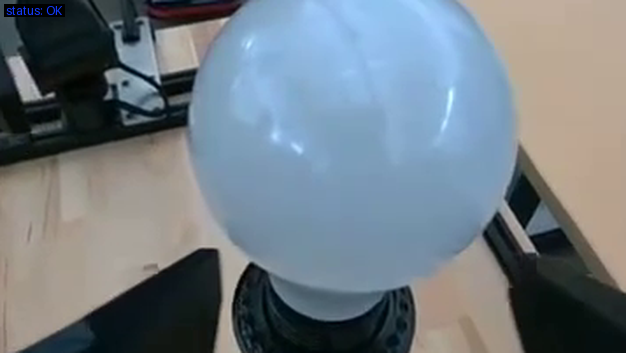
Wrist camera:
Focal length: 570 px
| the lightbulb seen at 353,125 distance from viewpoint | 84 mm. |
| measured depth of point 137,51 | 734 mm. |
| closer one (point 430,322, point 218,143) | Point 218,143. |
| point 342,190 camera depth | 85 mm. |
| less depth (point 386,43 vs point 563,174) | Point 386,43. |
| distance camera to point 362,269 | 91 mm. |
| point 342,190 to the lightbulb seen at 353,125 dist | 10 mm. |
